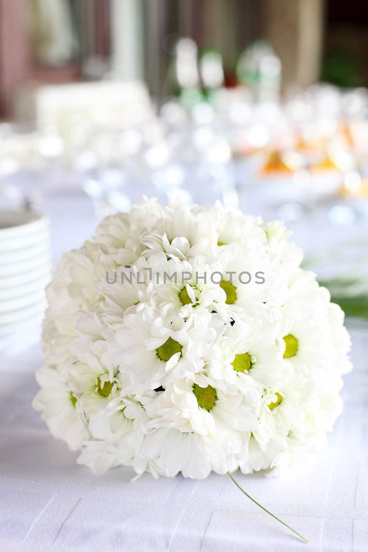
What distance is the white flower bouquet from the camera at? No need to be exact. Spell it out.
Twenty-seven inches
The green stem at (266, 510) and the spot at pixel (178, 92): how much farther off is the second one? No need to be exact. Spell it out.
Ninety-seven inches
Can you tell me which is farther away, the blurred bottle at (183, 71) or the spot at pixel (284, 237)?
The blurred bottle at (183, 71)
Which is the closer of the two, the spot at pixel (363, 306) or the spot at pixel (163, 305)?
The spot at pixel (163, 305)
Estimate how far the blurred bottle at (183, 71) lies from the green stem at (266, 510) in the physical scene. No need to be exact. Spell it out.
One hundred three inches
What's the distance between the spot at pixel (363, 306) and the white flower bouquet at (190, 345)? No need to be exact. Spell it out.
Seventeen inches
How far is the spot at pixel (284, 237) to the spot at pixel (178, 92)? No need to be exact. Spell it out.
Ninety-five inches
